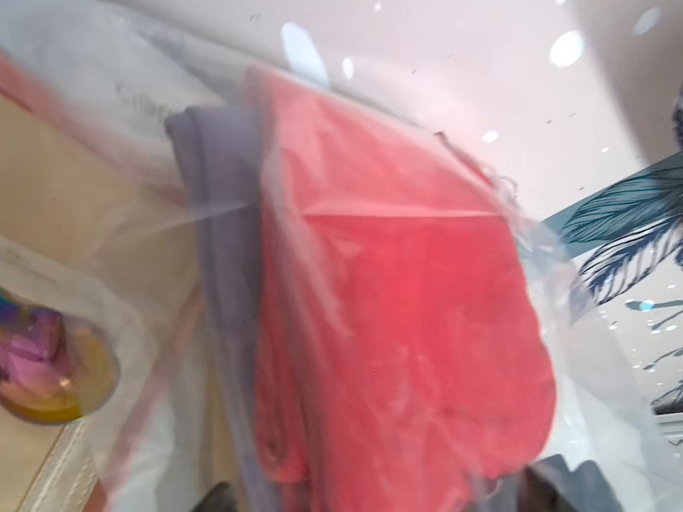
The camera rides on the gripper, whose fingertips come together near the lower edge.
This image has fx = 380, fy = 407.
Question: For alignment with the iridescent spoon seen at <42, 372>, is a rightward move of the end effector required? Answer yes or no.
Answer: No.

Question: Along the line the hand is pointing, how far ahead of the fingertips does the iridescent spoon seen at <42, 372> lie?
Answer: The axial distance from the jaws to the iridescent spoon seen at <42, 372> is 5.7 centimeters.

